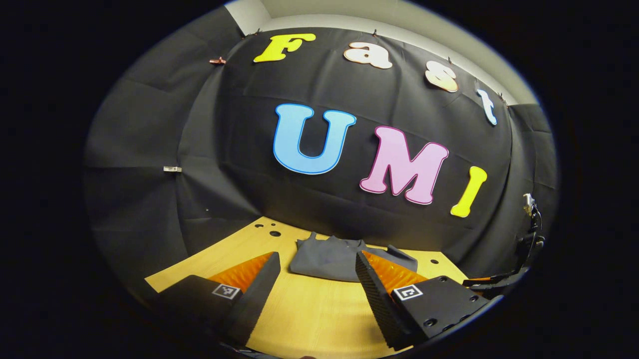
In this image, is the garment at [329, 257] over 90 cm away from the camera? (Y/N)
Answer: N
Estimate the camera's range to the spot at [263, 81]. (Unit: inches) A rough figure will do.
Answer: 23 in
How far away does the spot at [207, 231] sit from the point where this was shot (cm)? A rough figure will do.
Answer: 67 cm
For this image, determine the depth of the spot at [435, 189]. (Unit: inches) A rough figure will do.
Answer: 23 in
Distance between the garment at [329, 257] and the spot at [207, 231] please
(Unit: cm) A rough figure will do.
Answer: 64 cm
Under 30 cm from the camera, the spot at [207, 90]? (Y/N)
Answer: N
